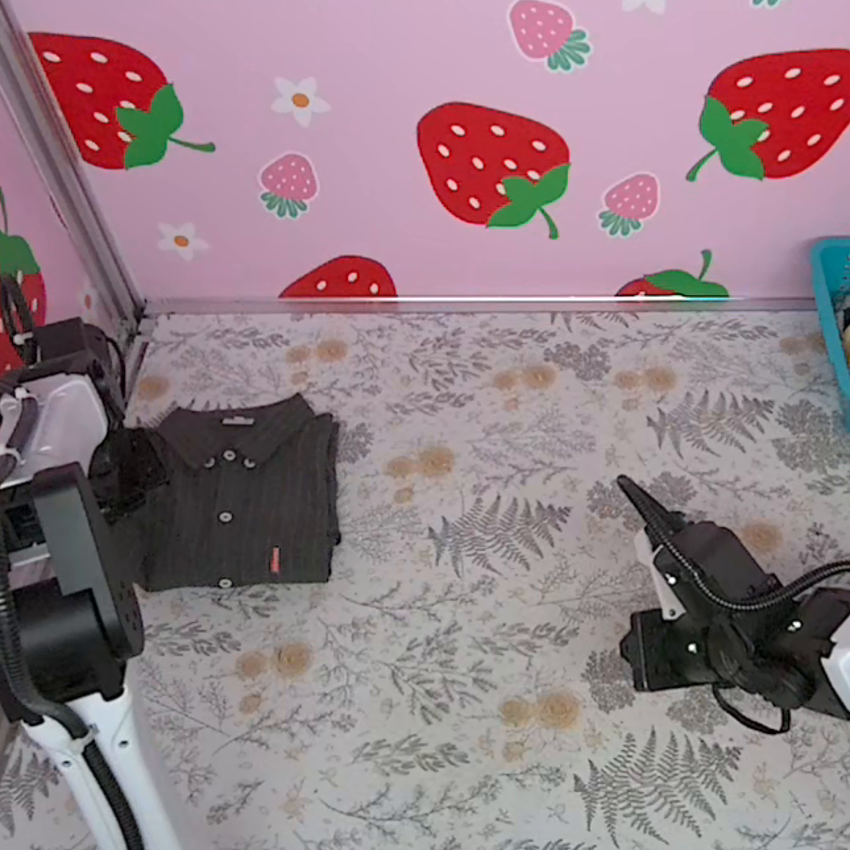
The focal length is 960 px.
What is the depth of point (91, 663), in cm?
57.7
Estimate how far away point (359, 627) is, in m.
0.953
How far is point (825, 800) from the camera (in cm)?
85.1
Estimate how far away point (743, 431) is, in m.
1.111
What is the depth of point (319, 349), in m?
1.194
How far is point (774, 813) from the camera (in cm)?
84.3
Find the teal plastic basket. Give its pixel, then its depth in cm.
(842, 268), 117.5 cm
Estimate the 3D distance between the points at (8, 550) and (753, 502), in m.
0.724
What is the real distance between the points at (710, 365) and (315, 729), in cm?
61.5
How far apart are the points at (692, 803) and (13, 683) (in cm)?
58.1
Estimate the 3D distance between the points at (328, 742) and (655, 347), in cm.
60.1
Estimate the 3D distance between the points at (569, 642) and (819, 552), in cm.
28.3
